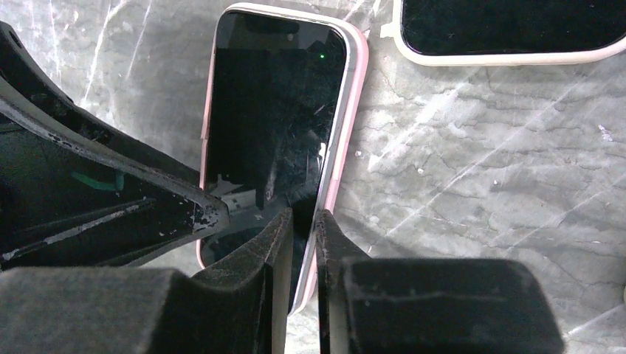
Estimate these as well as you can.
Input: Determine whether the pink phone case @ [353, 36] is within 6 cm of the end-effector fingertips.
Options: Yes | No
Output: No
